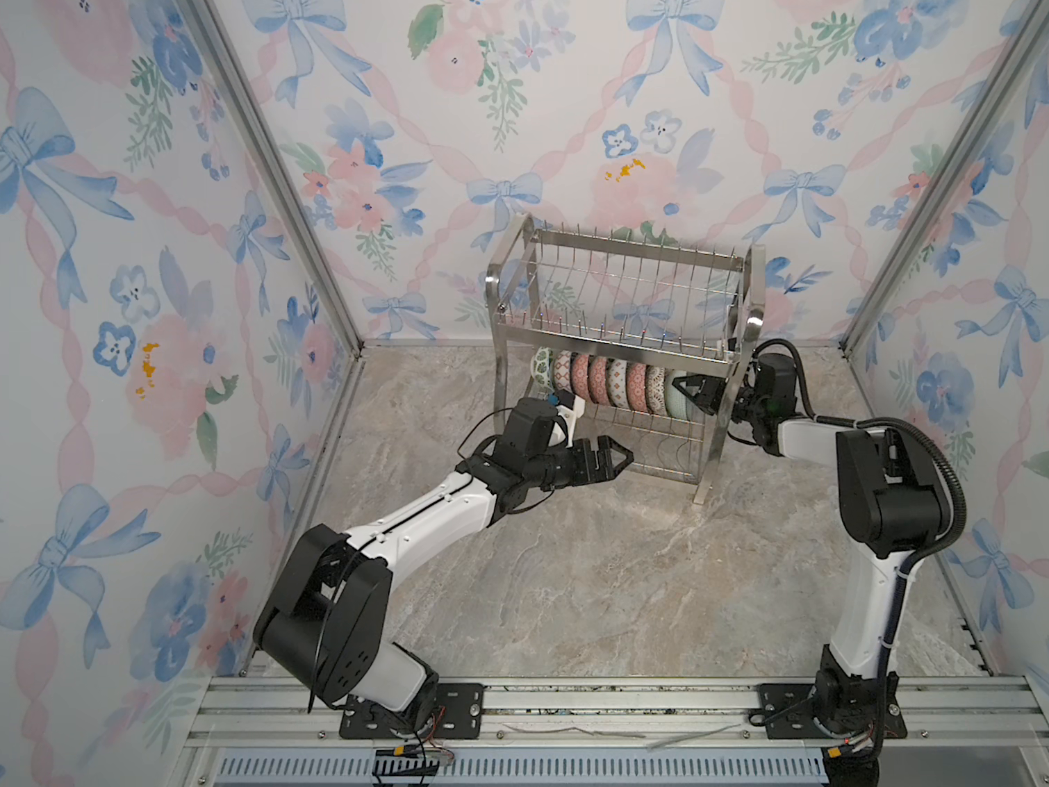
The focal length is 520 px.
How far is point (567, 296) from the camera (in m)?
1.170
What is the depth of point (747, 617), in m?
0.843
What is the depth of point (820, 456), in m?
0.693
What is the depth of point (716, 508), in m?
0.970
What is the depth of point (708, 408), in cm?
91.7
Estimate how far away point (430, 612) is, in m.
0.846
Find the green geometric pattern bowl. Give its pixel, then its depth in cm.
(617, 367), 101.7 cm
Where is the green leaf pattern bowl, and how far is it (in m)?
(541, 386), 1.042 m
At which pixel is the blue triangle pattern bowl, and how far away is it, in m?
(562, 360), 1.027 m
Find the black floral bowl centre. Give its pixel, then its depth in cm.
(580, 365), 102.3 cm
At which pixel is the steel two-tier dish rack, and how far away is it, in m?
(649, 336), 1.270 m
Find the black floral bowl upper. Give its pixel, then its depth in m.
(637, 392), 0.999 m
